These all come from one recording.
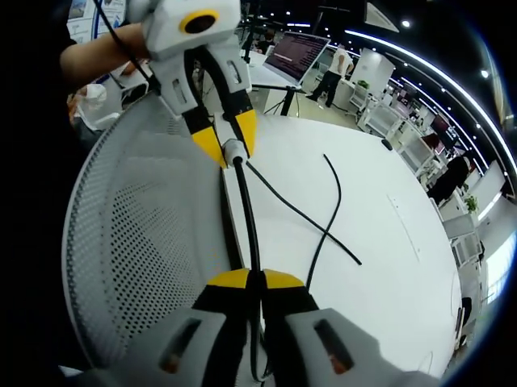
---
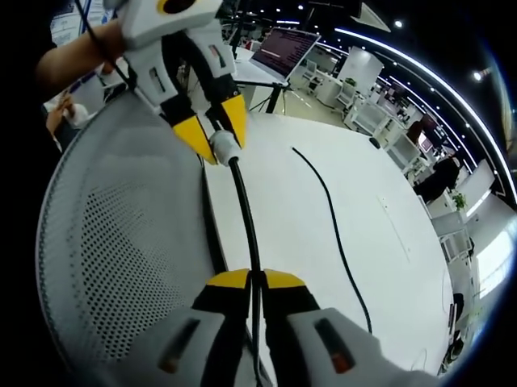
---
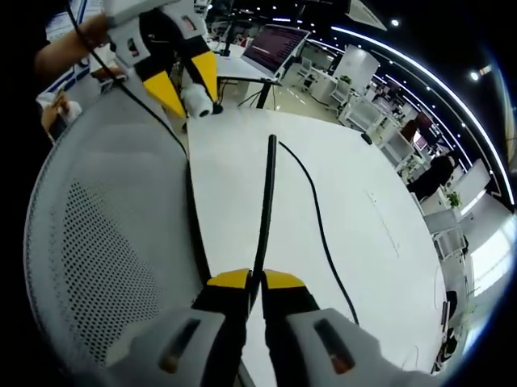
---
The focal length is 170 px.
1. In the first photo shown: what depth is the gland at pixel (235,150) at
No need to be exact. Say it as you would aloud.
Fourteen centimetres.
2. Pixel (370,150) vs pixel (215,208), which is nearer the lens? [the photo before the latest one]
Pixel (215,208).
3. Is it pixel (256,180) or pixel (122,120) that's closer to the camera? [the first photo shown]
Pixel (122,120).
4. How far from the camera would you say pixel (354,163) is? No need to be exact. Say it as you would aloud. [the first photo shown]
Fifty-seven centimetres.
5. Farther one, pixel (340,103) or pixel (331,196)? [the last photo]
Pixel (340,103).
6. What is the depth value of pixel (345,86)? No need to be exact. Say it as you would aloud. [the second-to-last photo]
Three hundred seven centimetres.
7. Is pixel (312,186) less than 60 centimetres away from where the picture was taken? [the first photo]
Yes.
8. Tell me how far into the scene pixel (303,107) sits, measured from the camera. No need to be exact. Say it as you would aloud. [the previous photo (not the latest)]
Three hundred twelve centimetres.
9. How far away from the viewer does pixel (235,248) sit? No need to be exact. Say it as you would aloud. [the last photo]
Twenty-nine centimetres.
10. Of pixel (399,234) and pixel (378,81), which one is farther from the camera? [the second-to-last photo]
Pixel (378,81).
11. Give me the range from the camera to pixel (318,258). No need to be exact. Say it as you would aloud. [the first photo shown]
Thirty-one centimetres.
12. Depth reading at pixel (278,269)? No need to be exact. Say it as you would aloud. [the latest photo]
Twenty-nine centimetres.
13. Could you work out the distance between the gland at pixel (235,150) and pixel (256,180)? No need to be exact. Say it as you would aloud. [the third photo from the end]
Twenty-six centimetres.
